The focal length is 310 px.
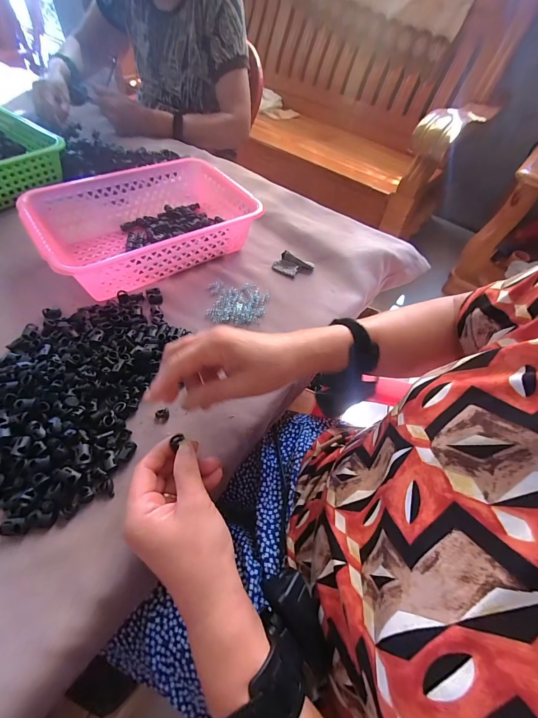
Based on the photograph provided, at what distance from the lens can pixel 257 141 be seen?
1.408 meters

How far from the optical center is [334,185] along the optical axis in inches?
52.36

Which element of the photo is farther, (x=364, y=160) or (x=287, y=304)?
(x=364, y=160)

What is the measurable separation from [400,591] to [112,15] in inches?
55.39

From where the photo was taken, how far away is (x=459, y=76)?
137.6 cm

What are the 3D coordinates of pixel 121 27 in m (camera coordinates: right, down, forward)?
(-0.426, -0.955, 0.903)

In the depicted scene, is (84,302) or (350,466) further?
(84,302)

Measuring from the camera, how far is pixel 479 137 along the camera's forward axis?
1348mm

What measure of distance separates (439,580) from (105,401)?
32.7 cm

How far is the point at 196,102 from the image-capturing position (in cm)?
88.0

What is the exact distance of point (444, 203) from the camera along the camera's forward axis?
1618mm

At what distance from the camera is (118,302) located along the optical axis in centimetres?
43.6

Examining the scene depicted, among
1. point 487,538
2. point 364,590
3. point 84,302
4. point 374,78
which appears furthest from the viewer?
point 374,78

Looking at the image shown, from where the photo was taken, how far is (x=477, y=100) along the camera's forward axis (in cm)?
122.1

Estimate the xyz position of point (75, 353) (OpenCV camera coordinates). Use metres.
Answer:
(-0.217, -0.006, 0.352)

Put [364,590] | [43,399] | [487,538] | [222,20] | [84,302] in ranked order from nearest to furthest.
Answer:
1. [487,538]
2. [364,590]
3. [43,399]
4. [84,302]
5. [222,20]

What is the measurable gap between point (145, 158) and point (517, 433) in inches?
31.14

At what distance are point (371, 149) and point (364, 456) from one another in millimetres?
1693

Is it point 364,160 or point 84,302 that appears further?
point 364,160

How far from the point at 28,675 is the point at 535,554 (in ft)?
1.070

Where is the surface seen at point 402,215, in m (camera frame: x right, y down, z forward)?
(0.491, -0.527, 1.148)

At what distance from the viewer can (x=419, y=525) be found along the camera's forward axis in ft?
0.621

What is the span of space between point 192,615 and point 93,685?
32.0 cm
